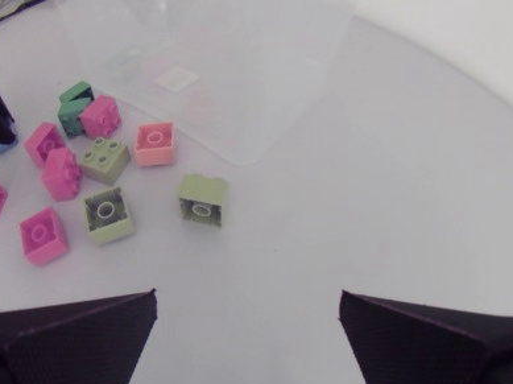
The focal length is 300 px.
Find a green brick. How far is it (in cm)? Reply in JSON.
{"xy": [203, 190], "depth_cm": 19.3}
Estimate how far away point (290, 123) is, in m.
0.28
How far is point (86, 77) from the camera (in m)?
0.30
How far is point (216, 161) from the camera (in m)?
0.25
